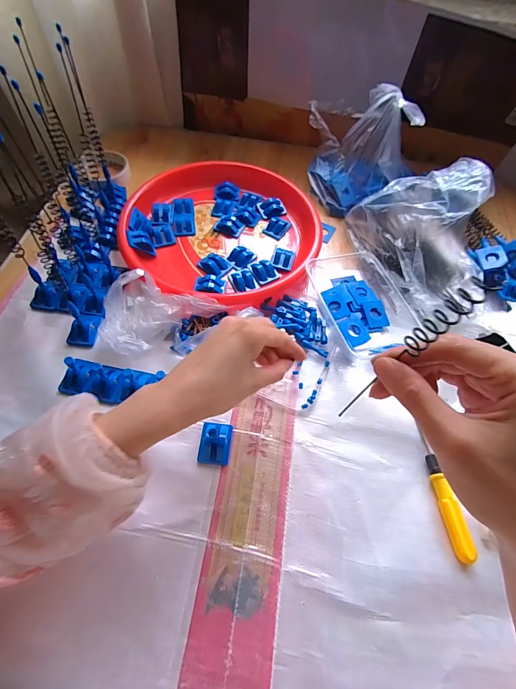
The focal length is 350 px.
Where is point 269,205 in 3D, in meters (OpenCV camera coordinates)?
(0.019, -0.236, 0.590)

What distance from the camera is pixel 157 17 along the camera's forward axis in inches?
23.09

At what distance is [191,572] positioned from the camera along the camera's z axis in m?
0.323

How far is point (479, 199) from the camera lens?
42.9cm

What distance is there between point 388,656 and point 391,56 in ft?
2.744

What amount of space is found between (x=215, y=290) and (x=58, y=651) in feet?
1.307

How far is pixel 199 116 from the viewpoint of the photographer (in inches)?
28.63

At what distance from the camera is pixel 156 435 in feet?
0.857

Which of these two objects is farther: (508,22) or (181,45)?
(181,45)

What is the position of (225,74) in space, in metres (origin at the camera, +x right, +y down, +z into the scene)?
(-0.061, -0.509, 0.653)

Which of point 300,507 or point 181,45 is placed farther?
point 181,45

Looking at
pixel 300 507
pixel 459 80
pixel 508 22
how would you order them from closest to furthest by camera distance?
pixel 300 507
pixel 508 22
pixel 459 80

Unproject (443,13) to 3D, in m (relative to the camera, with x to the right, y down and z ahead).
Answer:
(0.291, -0.518, 0.543)

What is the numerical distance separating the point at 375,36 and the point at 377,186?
265 mm

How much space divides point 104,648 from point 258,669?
0.428 ft

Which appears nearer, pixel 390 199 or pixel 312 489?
pixel 312 489

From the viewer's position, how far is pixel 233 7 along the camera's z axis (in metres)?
0.573

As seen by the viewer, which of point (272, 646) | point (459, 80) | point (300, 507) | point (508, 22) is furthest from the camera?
point (459, 80)

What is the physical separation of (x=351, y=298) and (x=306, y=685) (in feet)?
1.354

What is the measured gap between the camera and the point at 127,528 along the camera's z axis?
33.6cm

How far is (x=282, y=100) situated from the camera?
672mm

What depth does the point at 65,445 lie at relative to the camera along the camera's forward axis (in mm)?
234

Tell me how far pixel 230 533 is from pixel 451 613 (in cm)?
21.7
